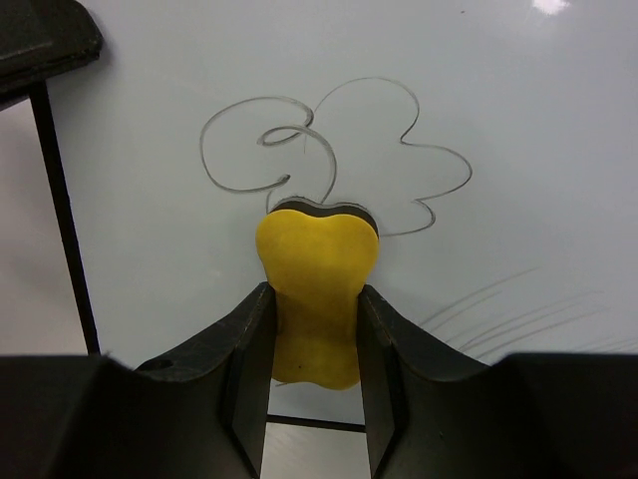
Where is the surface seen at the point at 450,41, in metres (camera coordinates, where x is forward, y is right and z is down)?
(0.110, 0.038, -0.056)

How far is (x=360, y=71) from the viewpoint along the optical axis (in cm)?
11.7

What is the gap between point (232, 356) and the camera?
0.080 meters

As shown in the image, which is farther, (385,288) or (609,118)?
(385,288)

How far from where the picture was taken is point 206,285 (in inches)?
6.49

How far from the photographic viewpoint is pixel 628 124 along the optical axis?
4.62 inches

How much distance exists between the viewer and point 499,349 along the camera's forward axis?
0.168m

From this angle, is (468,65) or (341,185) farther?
(341,185)

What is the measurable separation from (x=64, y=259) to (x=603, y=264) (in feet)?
0.931

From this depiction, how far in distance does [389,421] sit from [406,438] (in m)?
0.012

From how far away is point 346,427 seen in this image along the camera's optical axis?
219 mm

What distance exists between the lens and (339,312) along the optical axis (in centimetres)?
12.9

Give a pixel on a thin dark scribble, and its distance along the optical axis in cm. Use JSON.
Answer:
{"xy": [334, 160], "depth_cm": 13.2}

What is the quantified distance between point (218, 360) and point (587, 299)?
0.479ft

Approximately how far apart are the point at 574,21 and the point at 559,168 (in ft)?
0.140

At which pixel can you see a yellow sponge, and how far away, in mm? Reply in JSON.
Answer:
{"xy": [317, 249], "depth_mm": 123}

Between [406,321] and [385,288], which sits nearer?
[406,321]

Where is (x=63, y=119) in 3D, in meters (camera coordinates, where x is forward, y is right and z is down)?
(0.132, -0.087, -0.041)

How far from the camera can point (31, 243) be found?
0.246 m
